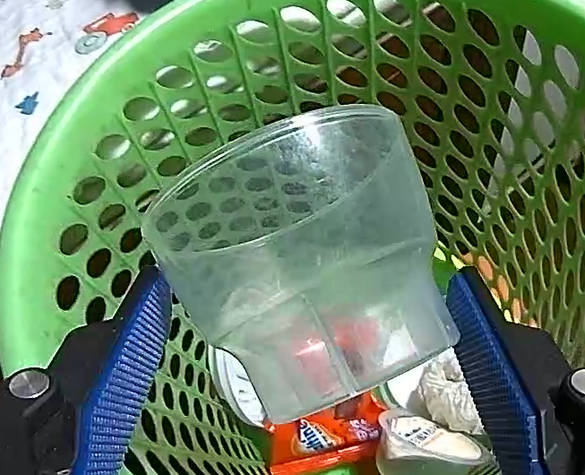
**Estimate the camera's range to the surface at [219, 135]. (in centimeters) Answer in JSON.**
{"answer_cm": 28.2}

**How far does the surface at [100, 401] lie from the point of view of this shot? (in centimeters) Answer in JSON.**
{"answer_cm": 8.2}

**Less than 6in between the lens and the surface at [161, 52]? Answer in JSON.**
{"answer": false}

